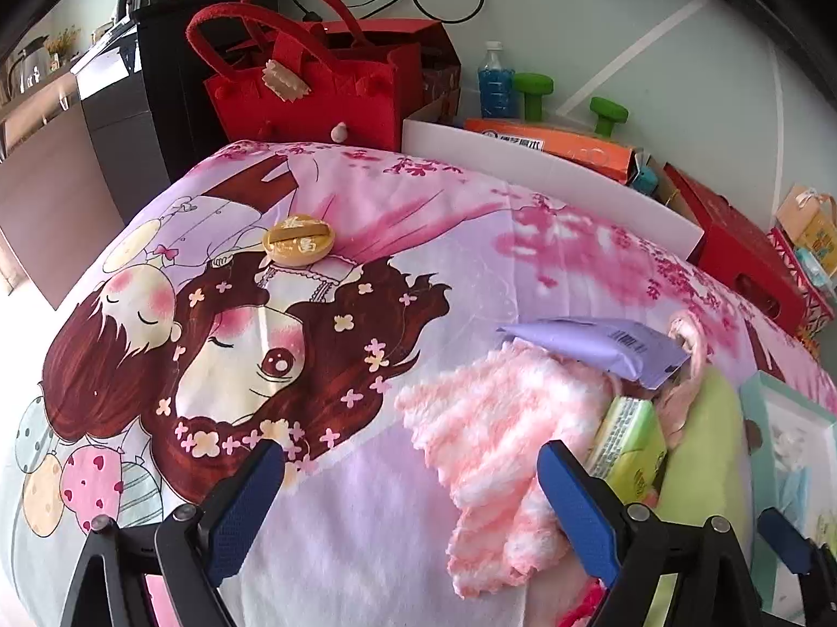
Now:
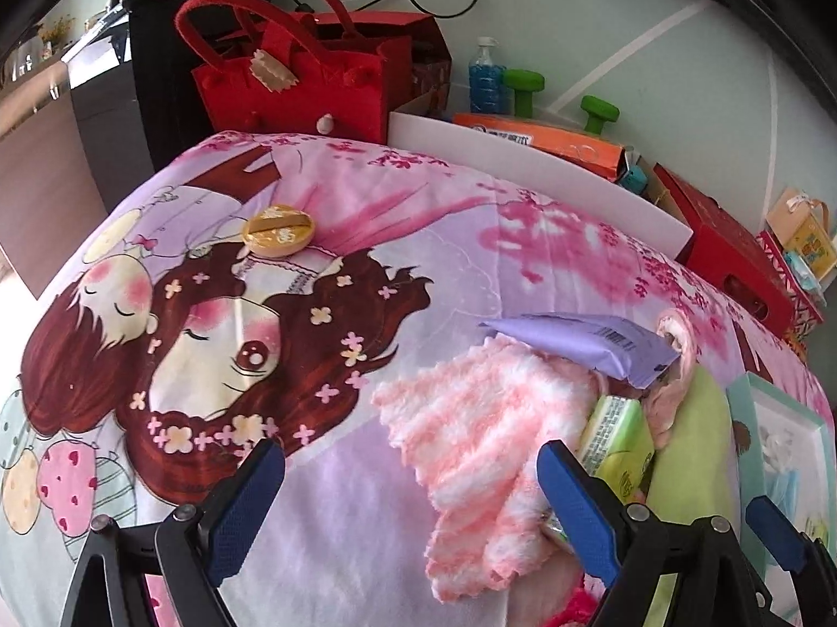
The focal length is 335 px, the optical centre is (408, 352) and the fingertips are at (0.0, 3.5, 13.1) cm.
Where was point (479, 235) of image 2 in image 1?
[494, 241]
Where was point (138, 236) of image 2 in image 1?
[159, 246]
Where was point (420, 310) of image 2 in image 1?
[440, 317]
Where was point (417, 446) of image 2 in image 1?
[440, 447]
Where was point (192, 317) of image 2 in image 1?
[216, 325]
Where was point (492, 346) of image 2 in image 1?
[510, 350]
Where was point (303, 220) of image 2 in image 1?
[323, 229]
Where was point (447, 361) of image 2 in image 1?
[467, 365]
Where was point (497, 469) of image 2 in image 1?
[516, 469]
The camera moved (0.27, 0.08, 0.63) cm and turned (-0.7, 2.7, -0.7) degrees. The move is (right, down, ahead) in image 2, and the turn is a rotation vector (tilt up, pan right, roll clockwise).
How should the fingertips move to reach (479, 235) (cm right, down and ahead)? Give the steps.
Match in image 1: (494, 241)
Lens distortion: small
With the camera's turn undone = (494, 241) rotated by (0.7, -2.7, 0.7) degrees = (479, 239)
Parallax in y = 239 − 235 = 4 px, too small to triangulate
Depth ≈ 24.5 cm
Right of the camera ≈ 5.5 cm
Down from the camera ≈ -9.1 cm
From the fingertips = (right, down, depth) − fingertips = (5.5, -9.1, 24.5) − (0.0, 3.5, 13.1) = (5.5, -12.6, 11.4) cm
If I closed now, would that point be between the fingertips? no
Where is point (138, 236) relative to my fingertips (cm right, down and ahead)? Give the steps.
Match in image 1: (159, 246)
Lens distortion: too large to triangulate
Depth ≈ 18.4 cm
Right of the camera ≈ -20.9 cm
Down from the camera ≈ -9.0 cm
From the fingertips = (right, down, depth) − fingertips = (-20.9, -9.0, 18.4) − (0.0, 3.5, 13.1) = (-20.9, -12.5, 5.3) cm
If I closed now, would that point be between the fingertips? no
